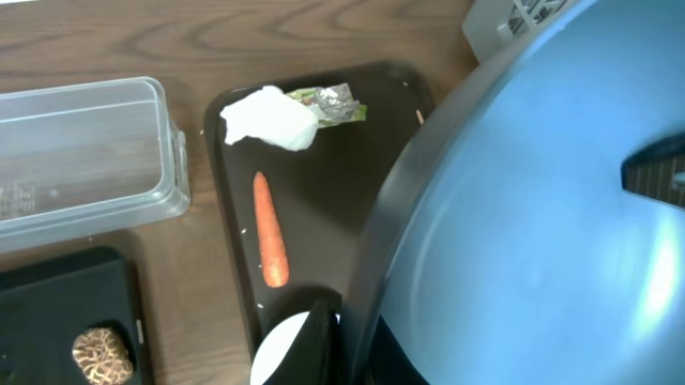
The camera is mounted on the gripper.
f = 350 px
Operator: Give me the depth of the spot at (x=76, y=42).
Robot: Estimated at 462 millimetres.
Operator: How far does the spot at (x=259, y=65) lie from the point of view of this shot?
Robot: That's 480 millimetres.
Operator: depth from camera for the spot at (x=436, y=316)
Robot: The spot at (x=436, y=316) sits about 126 millimetres away.
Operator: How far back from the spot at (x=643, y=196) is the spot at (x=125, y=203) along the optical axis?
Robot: It's 171 millimetres deeper.
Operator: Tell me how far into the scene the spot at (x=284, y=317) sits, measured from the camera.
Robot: The camera is 381 millimetres from the spot at (x=284, y=317).
